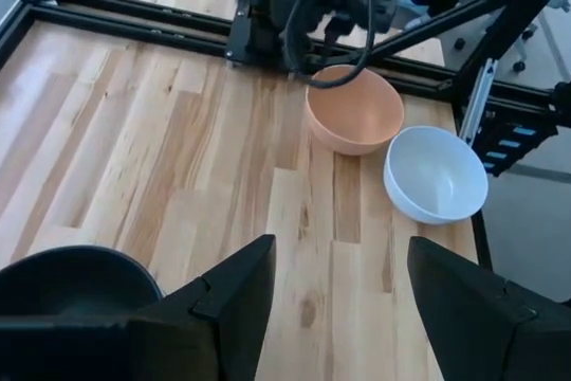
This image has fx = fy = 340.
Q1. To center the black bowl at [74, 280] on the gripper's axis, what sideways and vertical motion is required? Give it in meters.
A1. 0.214 meters to the left, then 0.111 meters down

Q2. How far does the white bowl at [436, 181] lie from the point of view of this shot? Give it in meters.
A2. 0.522 meters

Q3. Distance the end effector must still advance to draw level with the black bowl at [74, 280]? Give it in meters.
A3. 0.145 meters

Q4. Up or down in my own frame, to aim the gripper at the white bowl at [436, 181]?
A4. down

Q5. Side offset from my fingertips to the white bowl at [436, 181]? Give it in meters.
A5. 0.169 meters to the right

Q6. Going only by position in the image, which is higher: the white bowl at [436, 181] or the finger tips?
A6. the white bowl at [436, 181]

